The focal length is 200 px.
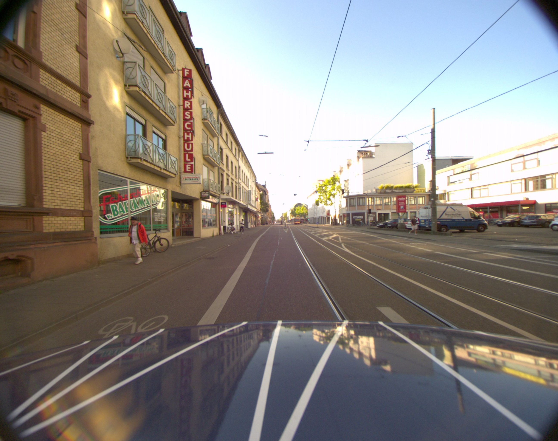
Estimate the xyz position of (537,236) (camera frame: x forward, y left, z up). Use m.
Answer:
(17.73, -23.33, -1.22)

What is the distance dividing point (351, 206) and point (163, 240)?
124ft

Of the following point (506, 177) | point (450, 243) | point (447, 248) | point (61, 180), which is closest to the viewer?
point (61, 180)

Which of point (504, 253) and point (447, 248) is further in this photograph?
point (447, 248)

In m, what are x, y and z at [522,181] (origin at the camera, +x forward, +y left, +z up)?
(26.25, -32.45, 5.47)

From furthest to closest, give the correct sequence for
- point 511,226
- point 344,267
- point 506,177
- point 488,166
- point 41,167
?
1. point 488,166
2. point 506,177
3. point 511,226
4. point 344,267
5. point 41,167

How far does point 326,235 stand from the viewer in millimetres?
24035

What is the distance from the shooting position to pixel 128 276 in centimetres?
595

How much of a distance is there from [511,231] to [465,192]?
14413 millimetres

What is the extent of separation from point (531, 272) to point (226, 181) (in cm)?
2305

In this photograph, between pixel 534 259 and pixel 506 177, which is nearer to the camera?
pixel 534 259

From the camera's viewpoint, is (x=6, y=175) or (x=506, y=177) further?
(x=506, y=177)

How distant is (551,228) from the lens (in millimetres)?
17162

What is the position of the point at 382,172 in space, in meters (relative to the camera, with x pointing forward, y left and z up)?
(45.47, -23.83, 11.66)

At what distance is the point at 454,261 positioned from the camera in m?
8.62

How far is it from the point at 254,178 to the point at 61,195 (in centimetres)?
4761

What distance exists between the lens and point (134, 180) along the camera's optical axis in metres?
8.33

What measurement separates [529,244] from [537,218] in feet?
65.7

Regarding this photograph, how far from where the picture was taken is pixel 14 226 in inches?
173

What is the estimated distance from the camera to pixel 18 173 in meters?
4.61

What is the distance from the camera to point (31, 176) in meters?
4.71

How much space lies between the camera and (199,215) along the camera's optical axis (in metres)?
15.2

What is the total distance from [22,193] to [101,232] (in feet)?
7.84
